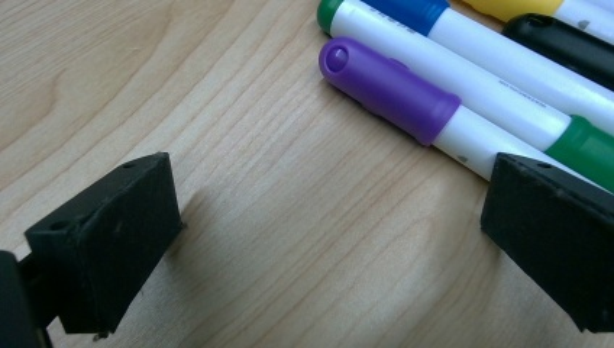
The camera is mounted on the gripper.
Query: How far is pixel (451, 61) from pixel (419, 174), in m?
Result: 0.039 m.
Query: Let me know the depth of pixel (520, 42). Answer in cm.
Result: 10.9 cm.
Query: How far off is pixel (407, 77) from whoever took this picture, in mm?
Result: 98 mm.
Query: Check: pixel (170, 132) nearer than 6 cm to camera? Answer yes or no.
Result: No.
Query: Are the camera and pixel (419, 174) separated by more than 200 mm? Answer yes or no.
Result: No.
